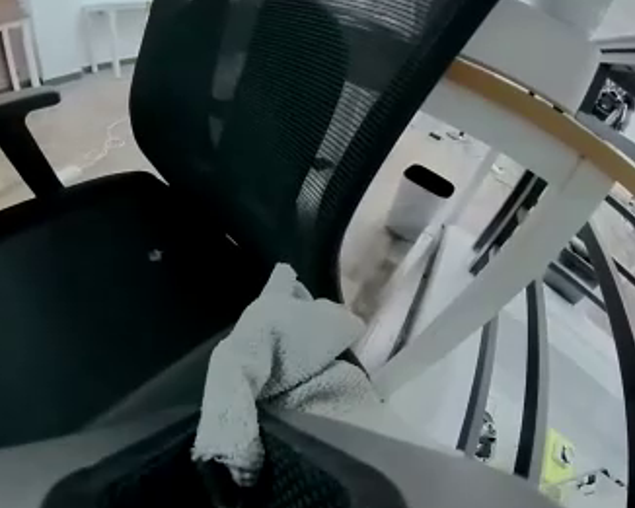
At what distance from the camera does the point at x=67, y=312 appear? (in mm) Roughly 263 mm.
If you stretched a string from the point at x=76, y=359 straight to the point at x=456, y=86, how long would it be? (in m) 0.519 m
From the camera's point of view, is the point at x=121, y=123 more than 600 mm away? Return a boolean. True
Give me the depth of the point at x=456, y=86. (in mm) Somewhere near 309 mm.
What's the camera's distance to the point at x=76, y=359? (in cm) It's about 23.4 cm away.
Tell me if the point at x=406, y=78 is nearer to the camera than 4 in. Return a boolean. False
